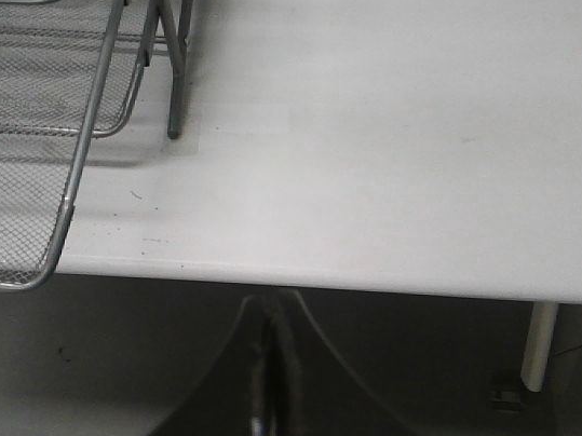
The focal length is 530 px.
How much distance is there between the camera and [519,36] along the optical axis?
1.571ft

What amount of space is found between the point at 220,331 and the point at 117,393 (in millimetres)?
226

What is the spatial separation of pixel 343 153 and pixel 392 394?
0.726 m

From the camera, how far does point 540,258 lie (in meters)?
0.400

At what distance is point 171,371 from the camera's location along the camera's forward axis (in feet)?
3.449

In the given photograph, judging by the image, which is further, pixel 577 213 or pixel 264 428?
pixel 577 213

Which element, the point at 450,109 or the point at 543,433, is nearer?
the point at 450,109

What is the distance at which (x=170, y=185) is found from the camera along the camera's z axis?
42.1 cm

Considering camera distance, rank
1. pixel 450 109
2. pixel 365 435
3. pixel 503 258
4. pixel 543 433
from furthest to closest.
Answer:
pixel 543 433 > pixel 450 109 > pixel 503 258 > pixel 365 435

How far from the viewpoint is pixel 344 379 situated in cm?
8.0

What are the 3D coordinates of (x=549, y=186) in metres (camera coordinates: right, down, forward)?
(0.199, -0.025, 0.422)

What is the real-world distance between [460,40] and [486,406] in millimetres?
767

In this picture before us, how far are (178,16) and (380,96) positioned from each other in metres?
0.194

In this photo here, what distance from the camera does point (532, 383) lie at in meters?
0.971

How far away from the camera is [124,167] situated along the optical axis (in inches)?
16.80

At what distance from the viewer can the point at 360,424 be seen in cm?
6.8

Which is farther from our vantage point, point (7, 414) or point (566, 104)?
point (7, 414)

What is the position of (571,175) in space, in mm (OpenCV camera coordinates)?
(218, -34, 426)

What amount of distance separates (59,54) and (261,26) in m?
0.181

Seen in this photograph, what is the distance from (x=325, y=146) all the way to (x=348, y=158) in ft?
0.069

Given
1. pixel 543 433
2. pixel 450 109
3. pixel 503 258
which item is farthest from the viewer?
pixel 543 433

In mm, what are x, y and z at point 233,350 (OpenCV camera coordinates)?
(-9, 22, 88)

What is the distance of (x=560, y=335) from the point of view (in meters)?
0.915
